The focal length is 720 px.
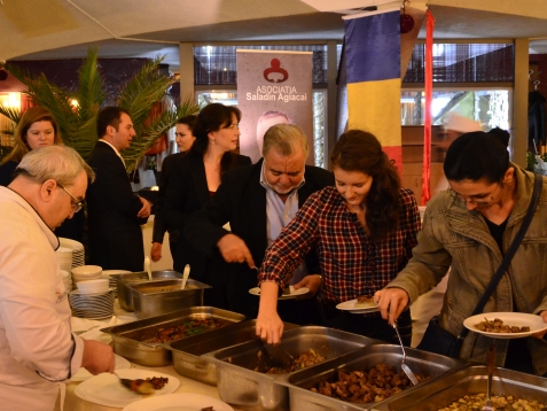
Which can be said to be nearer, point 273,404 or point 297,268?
point 273,404

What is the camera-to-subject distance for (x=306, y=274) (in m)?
2.69

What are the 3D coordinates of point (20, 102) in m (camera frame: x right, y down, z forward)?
(-4.31, -1.75, 12.19)

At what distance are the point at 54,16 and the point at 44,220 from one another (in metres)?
6.53

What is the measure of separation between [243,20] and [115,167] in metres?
3.70

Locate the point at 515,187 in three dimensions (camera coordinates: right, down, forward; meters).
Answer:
(0.67, -0.05, 2.02)

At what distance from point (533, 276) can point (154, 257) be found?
250 centimetres

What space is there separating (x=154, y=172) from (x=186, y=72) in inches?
88.8

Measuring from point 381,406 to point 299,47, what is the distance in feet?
24.8

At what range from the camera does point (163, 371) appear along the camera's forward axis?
2.16 metres

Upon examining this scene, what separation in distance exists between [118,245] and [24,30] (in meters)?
5.06

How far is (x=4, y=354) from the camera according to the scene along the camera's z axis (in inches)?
71.3

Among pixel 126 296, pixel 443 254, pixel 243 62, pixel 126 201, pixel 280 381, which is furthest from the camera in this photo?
pixel 243 62

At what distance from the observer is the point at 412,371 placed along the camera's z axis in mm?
1895

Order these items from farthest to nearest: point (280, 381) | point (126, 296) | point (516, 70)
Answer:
point (516, 70) > point (126, 296) > point (280, 381)

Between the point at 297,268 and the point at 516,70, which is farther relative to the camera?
the point at 516,70

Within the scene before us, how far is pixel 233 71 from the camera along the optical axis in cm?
859

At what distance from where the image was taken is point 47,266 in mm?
1746

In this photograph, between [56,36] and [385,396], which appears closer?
[385,396]

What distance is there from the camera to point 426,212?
2.15m

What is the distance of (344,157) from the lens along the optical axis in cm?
221

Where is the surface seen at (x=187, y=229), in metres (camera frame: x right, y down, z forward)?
(-0.33, 0.09, 2.77)

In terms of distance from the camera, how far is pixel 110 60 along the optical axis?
993cm
